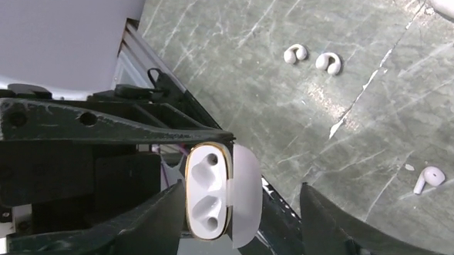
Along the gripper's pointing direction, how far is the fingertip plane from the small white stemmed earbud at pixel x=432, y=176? 7.4 centimeters
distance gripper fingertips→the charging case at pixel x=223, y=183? 1.0 centimeters
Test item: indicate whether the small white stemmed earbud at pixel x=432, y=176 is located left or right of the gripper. right
